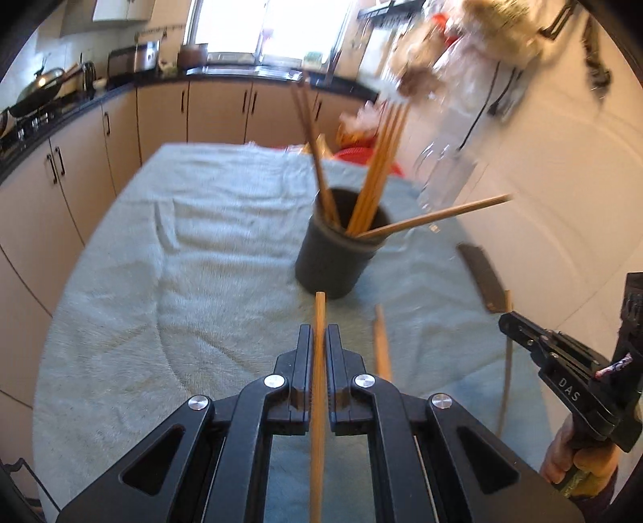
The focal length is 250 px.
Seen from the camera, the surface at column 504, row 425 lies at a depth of 21 centimetres.
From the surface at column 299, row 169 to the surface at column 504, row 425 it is 56 centimetres.
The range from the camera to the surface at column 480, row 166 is 56 centimetres.
